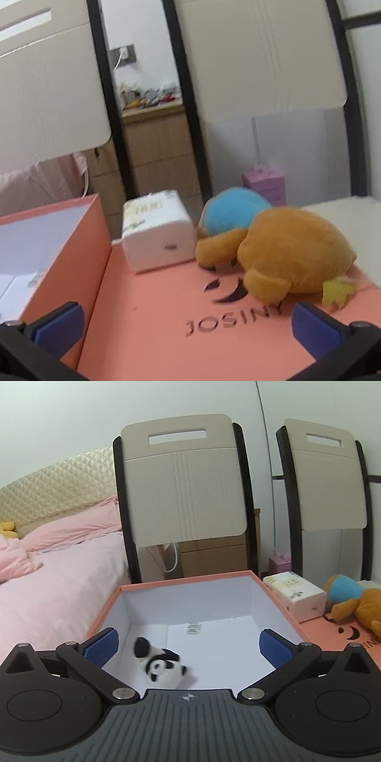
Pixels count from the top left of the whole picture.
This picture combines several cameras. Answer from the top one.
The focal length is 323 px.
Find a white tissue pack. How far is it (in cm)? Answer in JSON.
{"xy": [157, 234], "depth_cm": 38.3}
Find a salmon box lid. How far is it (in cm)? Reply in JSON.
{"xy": [152, 320], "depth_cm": 31.5}
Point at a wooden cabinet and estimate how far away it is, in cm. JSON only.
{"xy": [152, 156], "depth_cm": 101.9}
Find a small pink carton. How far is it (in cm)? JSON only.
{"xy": [264, 178], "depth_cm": 121.7}
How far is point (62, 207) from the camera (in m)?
0.485
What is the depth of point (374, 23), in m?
0.407
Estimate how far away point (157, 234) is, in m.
0.383
